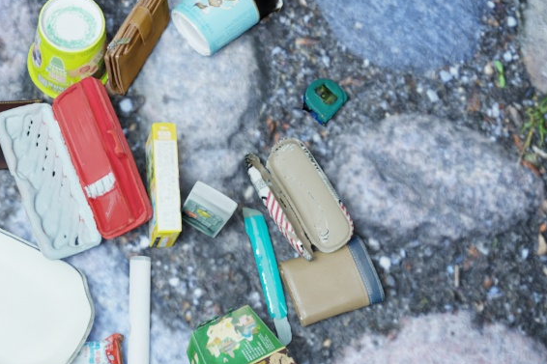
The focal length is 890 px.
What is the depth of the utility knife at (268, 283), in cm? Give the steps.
Opposite edges: (250, 208), (289, 343)
Real span across the view ~ 18.0 cm
Span in pixels = sqrt((289 - 250)**2 + (343 - 208)**2) = 141 px
Distance from the camera = focal length * real span / span in pixels = 890 * 18.0 / 141 = 113.6 cm
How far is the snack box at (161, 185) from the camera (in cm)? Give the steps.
Opposite edges: (160, 122), (166, 247)
Real span across the view ~ 15.7 cm
Span in pixels = sqrt((166 - 160)**2 + (247 - 122)**2) = 125 px
Distance from the camera = focal length * real span / span in pixels = 890 * 15.7 / 125 = 111.8 cm
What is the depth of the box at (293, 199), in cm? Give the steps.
Opposite edges: (273, 146), (338, 250)
Real span across the view ~ 15.5 cm
Span in pixels = sqrt((338 - 273)**2 + (250 - 146)**2) = 123 px
Distance from the camera = focal length * real span / span in pixels = 890 * 15.5 / 123 = 112.2 cm
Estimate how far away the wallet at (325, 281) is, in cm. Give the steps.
Opposite edges: (289, 296), (374, 266)
Real span across the view ~ 11.5 cm
Span in pixels = sqrt((374 - 289)**2 + (296 - 266)**2) = 90 px
Distance from the camera = focal length * real span / span in pixels = 890 * 11.5 / 90 = 113.7 cm
